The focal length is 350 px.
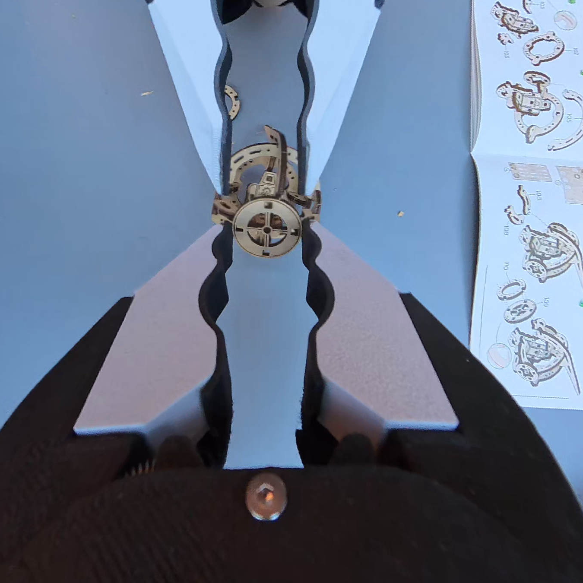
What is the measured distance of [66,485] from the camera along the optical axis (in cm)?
5.7

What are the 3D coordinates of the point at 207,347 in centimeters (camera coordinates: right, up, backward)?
(-1.9, -1.2, -8.0)

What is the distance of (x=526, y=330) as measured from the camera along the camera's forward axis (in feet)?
0.716

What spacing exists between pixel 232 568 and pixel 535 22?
31.5 centimetres

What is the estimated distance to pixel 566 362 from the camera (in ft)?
0.728

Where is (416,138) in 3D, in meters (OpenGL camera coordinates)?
(0.078, 0.099, -0.214)

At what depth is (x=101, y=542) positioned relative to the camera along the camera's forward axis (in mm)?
48

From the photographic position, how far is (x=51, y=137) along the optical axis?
0.193 meters

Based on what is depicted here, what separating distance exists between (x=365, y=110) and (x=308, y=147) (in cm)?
11.9

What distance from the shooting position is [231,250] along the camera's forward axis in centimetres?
12.8

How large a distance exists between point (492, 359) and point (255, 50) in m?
0.238

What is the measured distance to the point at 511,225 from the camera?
20.9 centimetres

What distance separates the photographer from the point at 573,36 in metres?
0.216

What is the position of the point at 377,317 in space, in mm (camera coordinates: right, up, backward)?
(21, -5, -90)

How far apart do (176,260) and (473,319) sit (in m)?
0.182

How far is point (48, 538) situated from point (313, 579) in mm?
35

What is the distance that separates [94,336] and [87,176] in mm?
160

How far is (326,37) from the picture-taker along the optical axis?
0.346 ft
